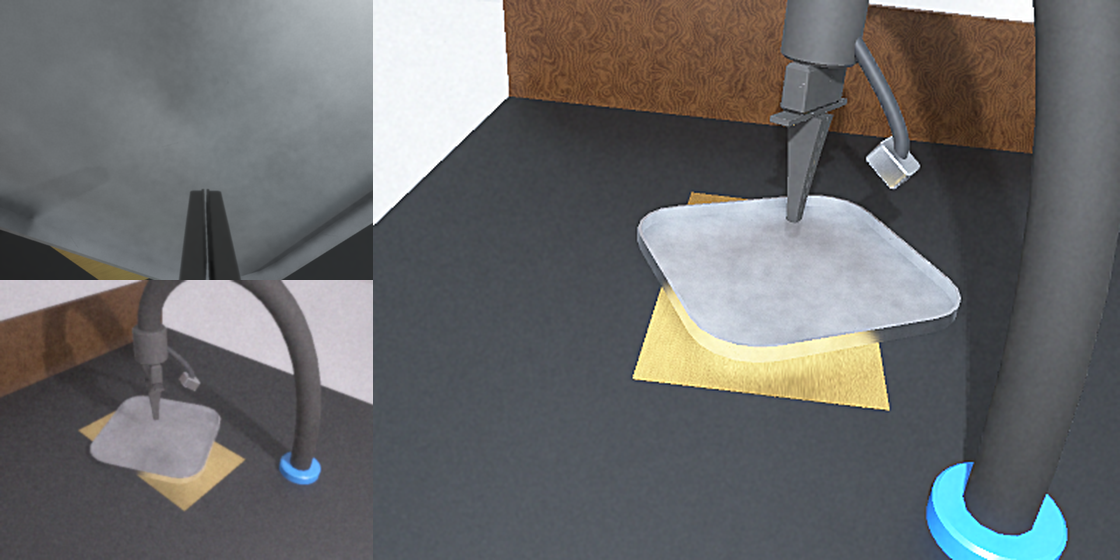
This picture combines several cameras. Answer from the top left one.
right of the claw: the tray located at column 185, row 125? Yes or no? No
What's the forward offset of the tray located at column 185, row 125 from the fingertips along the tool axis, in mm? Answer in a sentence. Counting only the direction the gripper points, the tray located at column 185, row 125 is ahead of the jaw tips by 54 mm.
